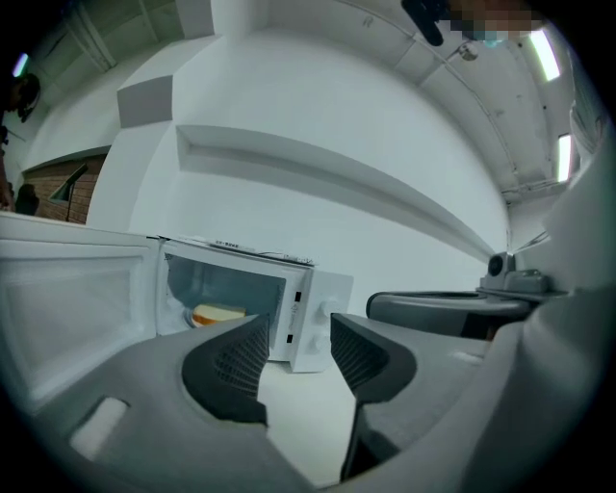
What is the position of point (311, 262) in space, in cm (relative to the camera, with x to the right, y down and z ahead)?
(0.9, 4.0, 33.4)

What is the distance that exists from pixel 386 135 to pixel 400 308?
92.8 centimetres

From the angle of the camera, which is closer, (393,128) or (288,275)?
(288,275)

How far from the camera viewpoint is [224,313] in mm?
339

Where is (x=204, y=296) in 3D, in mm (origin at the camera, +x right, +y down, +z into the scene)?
(-403, 199, 483)

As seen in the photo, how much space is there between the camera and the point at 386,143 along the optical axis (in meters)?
0.621

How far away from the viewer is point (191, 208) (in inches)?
21.99

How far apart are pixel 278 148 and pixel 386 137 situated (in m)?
0.583

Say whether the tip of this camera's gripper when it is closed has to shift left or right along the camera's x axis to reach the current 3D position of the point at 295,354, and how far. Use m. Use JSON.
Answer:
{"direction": "left", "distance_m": 0.033}

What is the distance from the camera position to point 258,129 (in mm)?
478

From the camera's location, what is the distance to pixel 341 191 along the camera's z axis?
2.376ft

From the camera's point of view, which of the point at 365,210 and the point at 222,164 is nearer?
the point at 222,164

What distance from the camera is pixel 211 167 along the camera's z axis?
0.583 metres

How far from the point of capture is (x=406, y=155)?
0.654m

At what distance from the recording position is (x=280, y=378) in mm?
247

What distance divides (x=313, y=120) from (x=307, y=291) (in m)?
0.696

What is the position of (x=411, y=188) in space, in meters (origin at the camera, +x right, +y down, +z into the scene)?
(0.557, -0.306, 0.650)

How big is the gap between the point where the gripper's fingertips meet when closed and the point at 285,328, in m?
0.241

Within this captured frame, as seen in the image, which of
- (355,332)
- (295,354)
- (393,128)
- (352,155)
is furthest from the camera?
(393,128)

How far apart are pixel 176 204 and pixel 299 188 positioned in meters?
0.607

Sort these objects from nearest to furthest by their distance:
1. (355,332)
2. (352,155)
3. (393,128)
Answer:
(355,332) → (352,155) → (393,128)

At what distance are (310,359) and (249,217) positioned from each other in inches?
22.86

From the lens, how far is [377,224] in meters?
0.769

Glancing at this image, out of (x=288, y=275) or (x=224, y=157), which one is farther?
(x=224, y=157)

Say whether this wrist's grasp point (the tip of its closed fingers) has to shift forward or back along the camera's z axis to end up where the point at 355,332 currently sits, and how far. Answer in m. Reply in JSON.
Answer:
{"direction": "back", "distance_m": 0.039}

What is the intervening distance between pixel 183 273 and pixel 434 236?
145.7 centimetres

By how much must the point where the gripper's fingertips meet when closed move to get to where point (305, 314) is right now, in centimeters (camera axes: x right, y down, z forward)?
(-1.2, 8.8, 17.0)
